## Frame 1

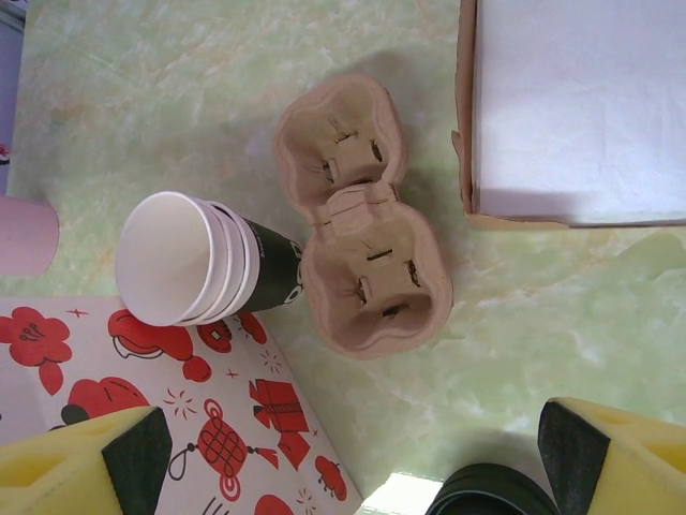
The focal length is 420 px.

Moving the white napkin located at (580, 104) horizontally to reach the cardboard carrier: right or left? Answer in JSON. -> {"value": "left"}
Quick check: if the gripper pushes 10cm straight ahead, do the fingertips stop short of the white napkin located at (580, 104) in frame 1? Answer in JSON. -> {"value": true}
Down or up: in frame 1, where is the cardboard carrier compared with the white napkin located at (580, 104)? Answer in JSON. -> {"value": "down"}
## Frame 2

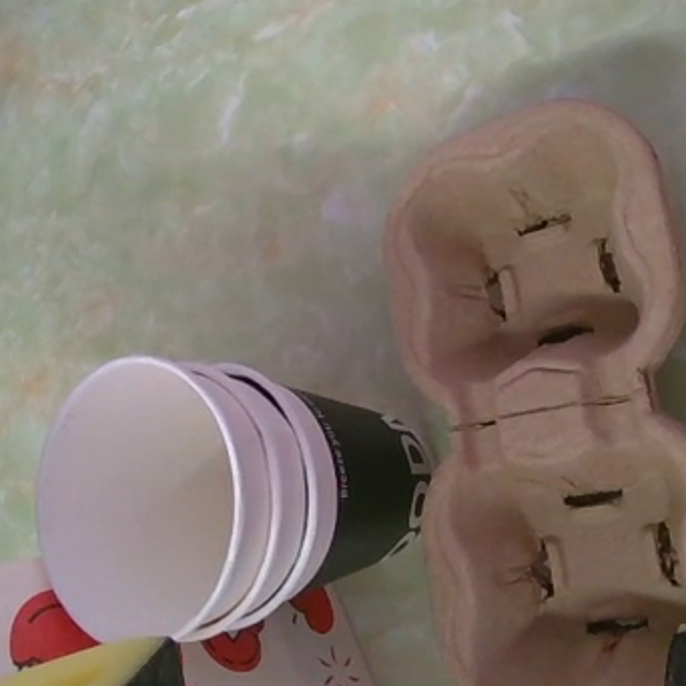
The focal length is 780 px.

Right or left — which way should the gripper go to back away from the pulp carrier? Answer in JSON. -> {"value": "left"}
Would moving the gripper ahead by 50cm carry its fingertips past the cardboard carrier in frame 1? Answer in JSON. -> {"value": true}
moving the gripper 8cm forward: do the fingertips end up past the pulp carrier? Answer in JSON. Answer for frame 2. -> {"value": false}
